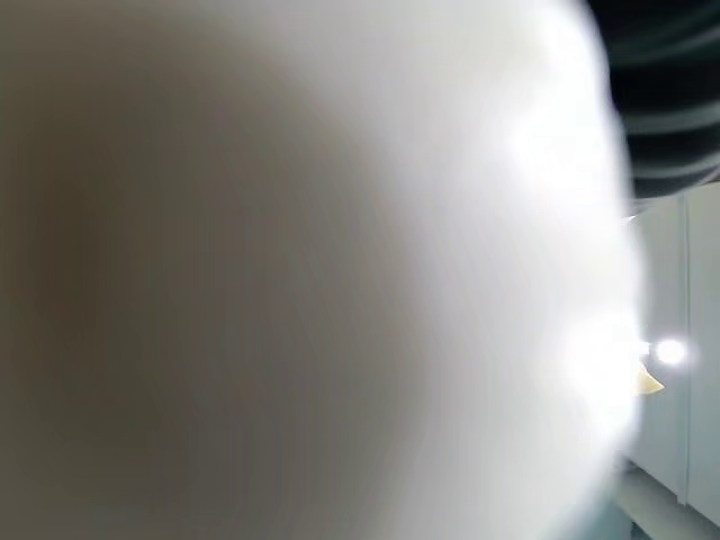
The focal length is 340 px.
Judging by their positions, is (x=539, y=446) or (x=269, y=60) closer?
(x=269, y=60)

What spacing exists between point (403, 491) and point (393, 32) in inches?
3.60

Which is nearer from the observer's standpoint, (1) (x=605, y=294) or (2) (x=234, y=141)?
(2) (x=234, y=141)

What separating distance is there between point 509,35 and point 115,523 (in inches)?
4.71

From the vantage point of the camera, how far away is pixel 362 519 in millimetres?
69

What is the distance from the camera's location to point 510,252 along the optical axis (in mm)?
75

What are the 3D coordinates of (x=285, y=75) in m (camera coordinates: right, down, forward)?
(-0.015, -0.037, 0.062)

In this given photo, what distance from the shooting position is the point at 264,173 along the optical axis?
2.46 inches

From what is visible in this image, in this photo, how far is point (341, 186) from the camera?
0.213 feet

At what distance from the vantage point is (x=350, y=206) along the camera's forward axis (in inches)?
2.58

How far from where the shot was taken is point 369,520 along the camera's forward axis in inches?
2.74

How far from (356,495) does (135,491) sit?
0.040m

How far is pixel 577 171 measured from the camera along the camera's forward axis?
80mm

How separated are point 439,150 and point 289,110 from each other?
0.030 meters

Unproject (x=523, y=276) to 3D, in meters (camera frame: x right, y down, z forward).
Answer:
(0.034, -0.001, 0.076)

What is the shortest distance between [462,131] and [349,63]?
26mm

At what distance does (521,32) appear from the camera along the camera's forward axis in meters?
0.072

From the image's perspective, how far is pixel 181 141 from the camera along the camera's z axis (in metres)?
0.060

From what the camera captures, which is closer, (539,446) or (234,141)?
(234,141)

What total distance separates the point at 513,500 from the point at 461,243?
0.203 feet

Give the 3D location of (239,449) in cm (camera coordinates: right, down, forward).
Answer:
(-2.4, 3.1, 6.3)
